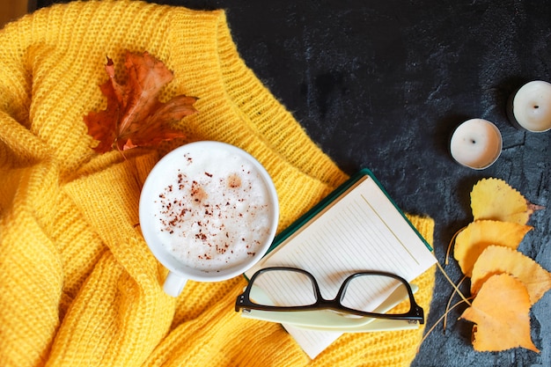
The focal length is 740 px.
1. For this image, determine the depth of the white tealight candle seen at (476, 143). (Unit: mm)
580 millimeters
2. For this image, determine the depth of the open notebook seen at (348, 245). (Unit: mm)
554 millimeters
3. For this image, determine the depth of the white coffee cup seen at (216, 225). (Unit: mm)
496 millimeters
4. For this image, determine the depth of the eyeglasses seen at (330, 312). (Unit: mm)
545 millimeters
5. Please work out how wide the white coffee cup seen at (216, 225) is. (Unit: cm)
10.8 centimeters
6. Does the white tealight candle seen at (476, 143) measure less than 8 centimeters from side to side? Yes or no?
yes
